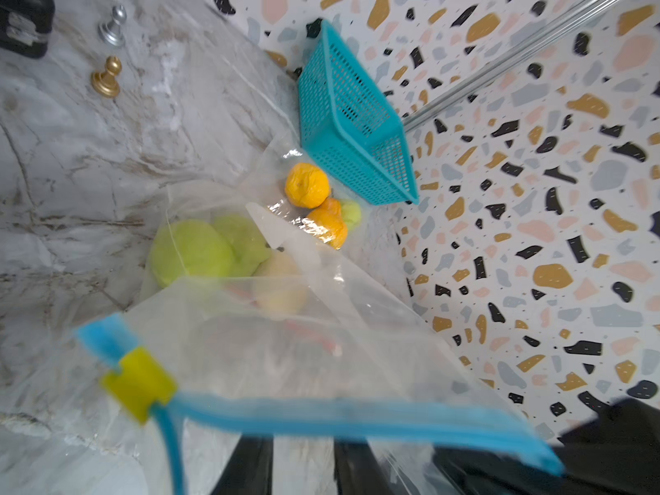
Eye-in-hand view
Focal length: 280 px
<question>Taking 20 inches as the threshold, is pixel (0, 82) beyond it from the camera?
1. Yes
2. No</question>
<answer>2</answer>
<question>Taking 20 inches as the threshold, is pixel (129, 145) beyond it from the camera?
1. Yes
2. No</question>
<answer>2</answer>
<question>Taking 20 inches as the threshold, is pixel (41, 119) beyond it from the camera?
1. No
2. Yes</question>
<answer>1</answer>
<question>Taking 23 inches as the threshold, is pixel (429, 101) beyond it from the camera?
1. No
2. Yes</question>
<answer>2</answer>
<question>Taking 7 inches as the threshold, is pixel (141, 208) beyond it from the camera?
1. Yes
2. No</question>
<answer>1</answer>
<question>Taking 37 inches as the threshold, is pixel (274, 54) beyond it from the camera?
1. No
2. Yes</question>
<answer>1</answer>
